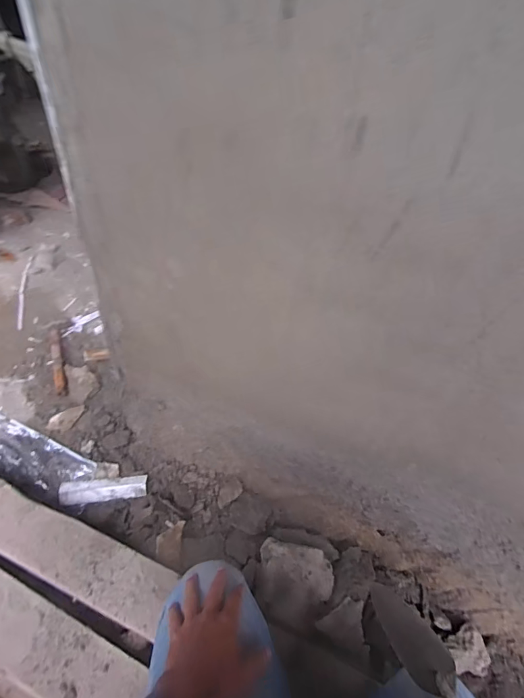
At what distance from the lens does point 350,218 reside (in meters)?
0.437

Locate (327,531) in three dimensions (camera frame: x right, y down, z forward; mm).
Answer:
(155, 434, 947)

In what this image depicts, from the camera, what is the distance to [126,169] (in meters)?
0.526

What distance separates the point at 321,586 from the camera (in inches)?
33.16

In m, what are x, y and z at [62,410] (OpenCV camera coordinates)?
(-0.569, 0.176, 1.136)

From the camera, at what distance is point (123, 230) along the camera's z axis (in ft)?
2.018

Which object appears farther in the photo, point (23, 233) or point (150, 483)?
point (23, 233)

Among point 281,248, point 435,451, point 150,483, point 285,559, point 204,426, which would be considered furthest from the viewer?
point 150,483

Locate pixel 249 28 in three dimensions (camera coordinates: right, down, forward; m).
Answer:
(-0.011, -0.287, 0.357)

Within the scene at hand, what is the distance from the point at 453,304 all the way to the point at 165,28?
40.6cm

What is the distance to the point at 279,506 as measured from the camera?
0.985m

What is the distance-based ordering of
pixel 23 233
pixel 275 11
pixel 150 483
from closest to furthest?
pixel 275 11, pixel 150 483, pixel 23 233

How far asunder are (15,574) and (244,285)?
74.3 centimetres

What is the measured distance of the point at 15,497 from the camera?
2.877 feet

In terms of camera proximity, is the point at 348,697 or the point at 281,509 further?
the point at 281,509

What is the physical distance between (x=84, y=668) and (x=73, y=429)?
574 mm

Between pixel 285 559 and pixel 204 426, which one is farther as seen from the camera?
pixel 204 426

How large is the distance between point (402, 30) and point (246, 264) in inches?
11.83

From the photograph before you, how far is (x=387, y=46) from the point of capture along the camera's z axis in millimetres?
327

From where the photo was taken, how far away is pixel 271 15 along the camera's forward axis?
0.347 meters

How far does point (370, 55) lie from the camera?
13.23 inches

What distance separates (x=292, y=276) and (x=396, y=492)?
471mm

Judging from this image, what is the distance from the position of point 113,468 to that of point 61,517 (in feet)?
0.685
